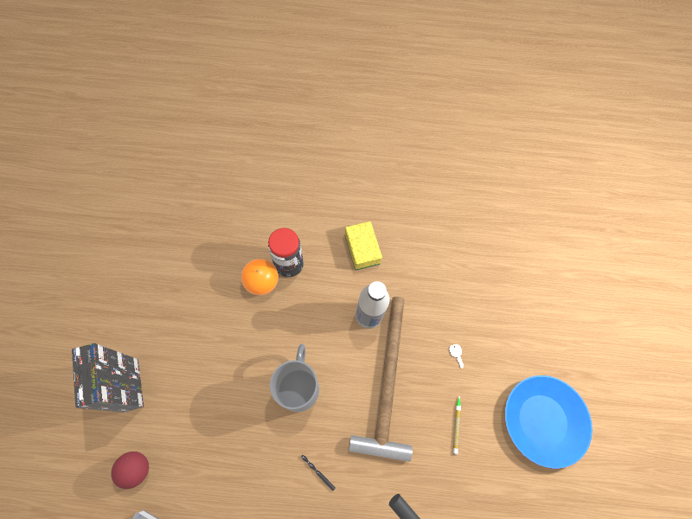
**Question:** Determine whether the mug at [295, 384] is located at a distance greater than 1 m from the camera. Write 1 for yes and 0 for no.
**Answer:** 0

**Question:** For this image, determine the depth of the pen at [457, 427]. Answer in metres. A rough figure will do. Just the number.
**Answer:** 0.80

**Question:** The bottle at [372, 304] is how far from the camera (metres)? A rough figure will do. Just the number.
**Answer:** 0.75

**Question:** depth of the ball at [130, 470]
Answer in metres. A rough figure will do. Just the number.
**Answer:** 0.72

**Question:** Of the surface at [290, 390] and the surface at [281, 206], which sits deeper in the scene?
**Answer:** surface at [281, 206]

